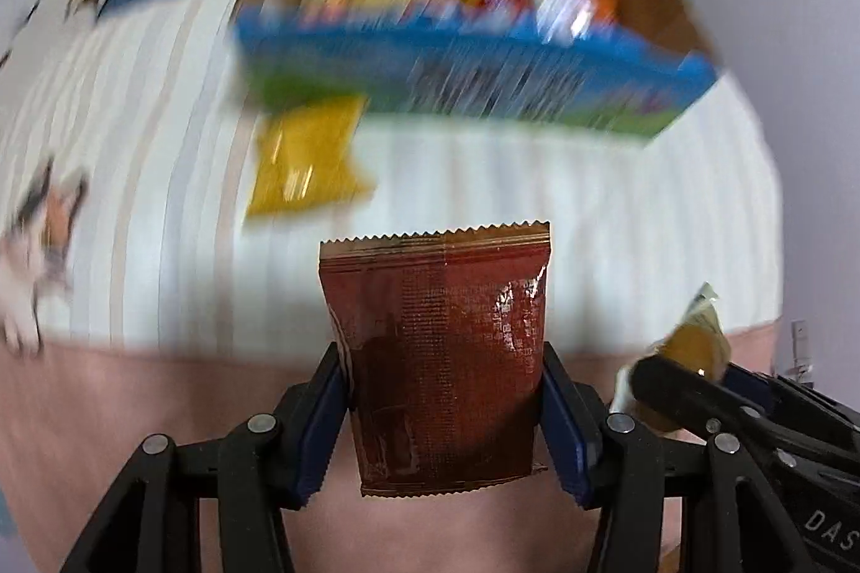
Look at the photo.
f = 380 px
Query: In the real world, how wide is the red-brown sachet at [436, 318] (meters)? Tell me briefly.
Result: A grasp on the red-brown sachet at [436, 318] requires a jaw opening of about 0.053 meters.
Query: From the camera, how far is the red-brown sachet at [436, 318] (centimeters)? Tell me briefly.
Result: In this image, the depth of the red-brown sachet at [436, 318] is roughly 9.5 centimeters.
